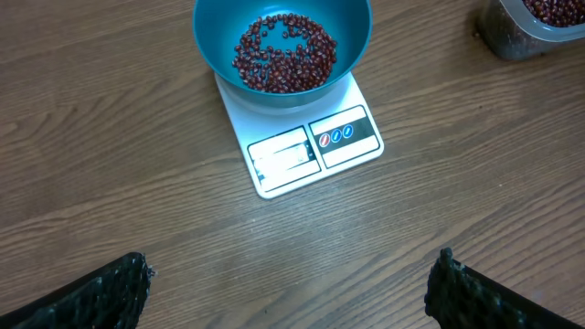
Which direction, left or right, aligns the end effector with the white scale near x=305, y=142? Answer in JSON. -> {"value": "right"}
